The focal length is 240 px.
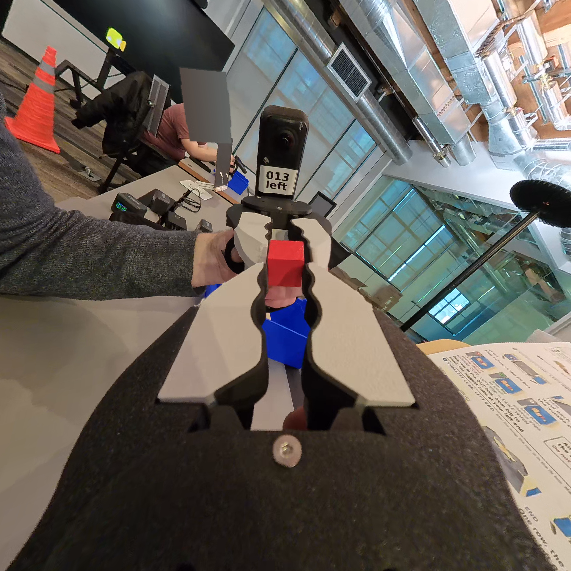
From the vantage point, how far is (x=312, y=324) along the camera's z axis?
10.0cm

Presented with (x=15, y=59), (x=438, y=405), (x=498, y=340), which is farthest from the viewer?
(x=498, y=340)

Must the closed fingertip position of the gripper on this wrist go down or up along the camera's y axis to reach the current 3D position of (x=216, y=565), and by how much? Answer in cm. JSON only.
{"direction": "down", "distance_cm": 5.3}

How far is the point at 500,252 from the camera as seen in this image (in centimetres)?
387.5

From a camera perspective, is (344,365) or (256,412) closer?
(344,365)

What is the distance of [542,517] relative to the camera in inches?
9.07

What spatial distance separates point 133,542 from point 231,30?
5295 millimetres

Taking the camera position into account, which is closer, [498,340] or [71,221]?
[71,221]

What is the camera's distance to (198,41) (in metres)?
2.822

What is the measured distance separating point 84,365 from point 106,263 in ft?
0.440

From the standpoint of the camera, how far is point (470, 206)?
13.332 ft

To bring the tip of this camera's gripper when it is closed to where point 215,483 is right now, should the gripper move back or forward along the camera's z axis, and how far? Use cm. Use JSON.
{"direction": "back", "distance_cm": 9.9}

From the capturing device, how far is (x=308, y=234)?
0.634ft

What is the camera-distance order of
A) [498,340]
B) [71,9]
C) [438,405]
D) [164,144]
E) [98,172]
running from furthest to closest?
[498,340] → [71,9] → [98,172] → [164,144] → [438,405]

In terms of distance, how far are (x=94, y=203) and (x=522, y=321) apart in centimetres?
569.7

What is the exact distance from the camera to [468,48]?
2.051 metres

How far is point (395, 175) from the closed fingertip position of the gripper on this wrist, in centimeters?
538.4

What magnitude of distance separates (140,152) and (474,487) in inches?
97.13

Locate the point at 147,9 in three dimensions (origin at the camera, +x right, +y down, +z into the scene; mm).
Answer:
(-1498, -3011, 2609)

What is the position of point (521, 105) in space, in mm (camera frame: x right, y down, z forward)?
(2592, -1979, 2628)

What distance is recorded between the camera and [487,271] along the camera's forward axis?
4.570 meters

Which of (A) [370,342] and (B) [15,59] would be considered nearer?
(A) [370,342]

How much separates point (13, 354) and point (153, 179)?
3.604 ft

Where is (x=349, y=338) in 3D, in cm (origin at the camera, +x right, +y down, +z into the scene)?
(2.1, 1.8, 8.0)

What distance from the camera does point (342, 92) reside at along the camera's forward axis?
386.8 cm

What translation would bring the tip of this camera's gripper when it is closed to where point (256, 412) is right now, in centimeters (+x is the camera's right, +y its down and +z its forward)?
(-5.1, 23.4, 28.1)

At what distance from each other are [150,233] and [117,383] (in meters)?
0.301
